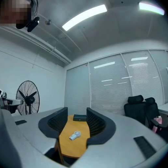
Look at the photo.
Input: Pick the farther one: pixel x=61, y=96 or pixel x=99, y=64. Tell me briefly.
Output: Probably pixel x=61, y=96.
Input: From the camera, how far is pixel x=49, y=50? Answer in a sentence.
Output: That's 4.4 ft.
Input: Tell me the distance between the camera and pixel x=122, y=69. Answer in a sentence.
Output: It's 3.9 ft away.
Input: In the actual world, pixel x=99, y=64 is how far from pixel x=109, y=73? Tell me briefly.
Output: 1.4 ft
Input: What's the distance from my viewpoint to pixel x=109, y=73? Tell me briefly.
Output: Maybe 4.4 ft.
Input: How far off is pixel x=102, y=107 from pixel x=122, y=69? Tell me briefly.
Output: About 3.8 ft.
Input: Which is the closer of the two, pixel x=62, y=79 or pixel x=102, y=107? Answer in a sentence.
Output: It's pixel x=102, y=107.
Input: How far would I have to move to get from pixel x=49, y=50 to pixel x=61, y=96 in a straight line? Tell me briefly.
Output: Around 6.1 ft, point to point.
